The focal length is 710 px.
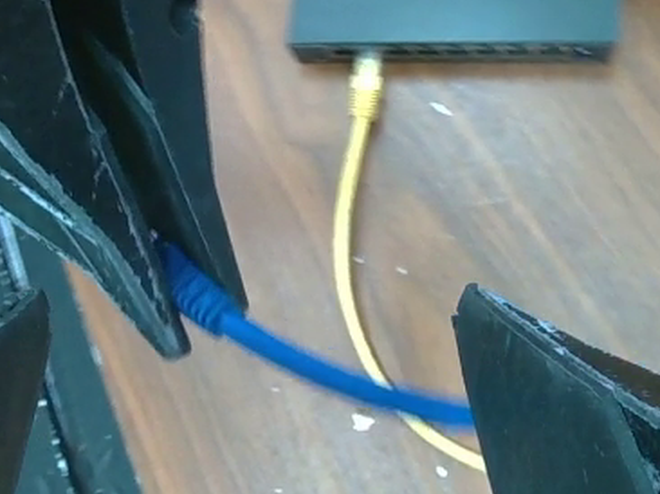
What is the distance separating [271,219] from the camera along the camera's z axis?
1.244 feet

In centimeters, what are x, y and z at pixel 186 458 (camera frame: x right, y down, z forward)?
(-7.5, 11.0, 36.7)

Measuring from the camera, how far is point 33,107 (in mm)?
110

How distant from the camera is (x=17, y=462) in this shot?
125 mm

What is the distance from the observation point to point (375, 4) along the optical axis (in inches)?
14.13

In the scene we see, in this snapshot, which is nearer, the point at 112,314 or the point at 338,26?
the point at 338,26

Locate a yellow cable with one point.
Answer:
(343,224)

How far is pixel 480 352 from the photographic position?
0.14 meters

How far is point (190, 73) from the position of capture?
133 mm

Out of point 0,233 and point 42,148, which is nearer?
point 42,148

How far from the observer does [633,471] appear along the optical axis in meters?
0.08

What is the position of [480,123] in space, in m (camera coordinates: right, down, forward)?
(0.075, -0.063, 0.365)

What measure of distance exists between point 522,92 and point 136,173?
26.0 centimetres

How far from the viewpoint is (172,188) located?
0.467 ft

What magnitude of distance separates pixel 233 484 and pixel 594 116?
254 mm

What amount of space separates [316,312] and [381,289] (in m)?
0.04

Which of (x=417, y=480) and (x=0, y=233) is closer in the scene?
(x=417, y=480)

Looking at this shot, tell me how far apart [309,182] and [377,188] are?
0.120 ft
